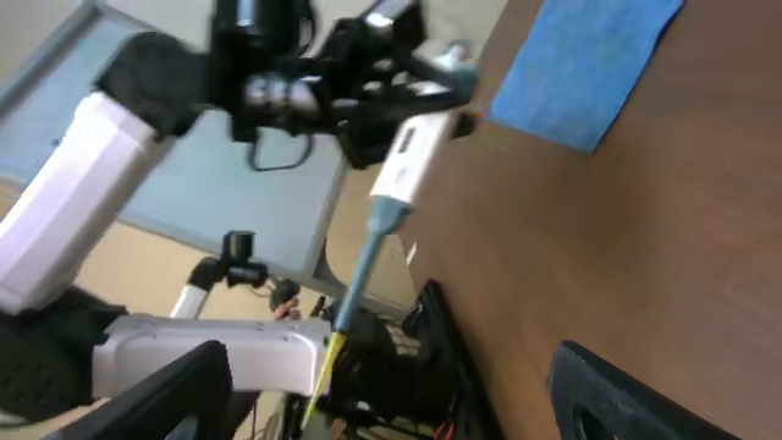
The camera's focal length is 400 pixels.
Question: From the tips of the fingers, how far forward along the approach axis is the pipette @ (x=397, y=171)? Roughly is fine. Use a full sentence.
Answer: The approach-axis offset between the TCP and the pipette @ (x=397, y=171) is 161 mm.

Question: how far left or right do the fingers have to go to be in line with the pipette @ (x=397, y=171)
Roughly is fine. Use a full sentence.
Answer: The lateral move that lines the hand up with the pipette @ (x=397, y=171) is 2 mm to the right.

